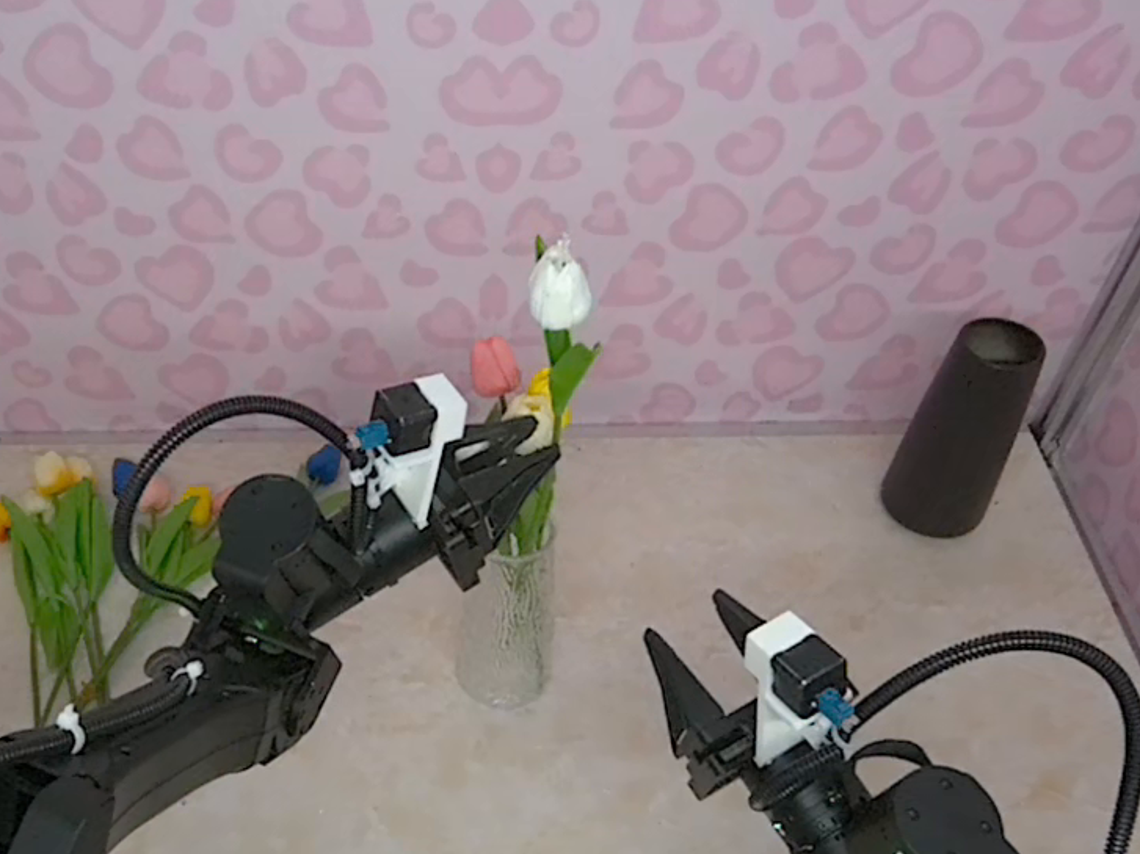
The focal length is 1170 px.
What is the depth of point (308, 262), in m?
1.102
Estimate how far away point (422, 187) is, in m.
1.047
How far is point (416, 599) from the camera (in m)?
1.094
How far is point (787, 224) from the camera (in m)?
1.082
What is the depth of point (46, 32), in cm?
93.3
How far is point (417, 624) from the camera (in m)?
1.076
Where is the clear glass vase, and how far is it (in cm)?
(505, 647), 101.2 cm
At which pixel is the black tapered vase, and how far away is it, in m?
(974, 398), 1.034 m
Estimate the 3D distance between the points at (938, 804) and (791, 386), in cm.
71.1
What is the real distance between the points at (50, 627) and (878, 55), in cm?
86.1
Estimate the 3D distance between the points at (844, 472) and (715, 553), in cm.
18.7
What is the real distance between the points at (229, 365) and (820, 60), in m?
0.614
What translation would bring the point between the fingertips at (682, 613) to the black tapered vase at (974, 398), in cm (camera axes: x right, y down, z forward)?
32.0, -17.0, 29.4
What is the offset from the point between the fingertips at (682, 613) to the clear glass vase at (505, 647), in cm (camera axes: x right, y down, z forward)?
-9.5, 4.8, 27.2
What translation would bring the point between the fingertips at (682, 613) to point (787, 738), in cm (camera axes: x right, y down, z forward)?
4.6, 6.8, -6.6
